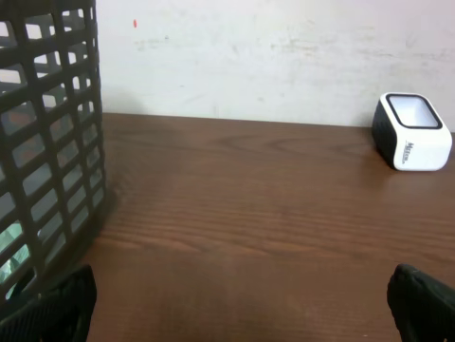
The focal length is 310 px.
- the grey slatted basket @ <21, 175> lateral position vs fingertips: left 14.0 centimetres
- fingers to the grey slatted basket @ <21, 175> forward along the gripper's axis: 10.3 centimetres
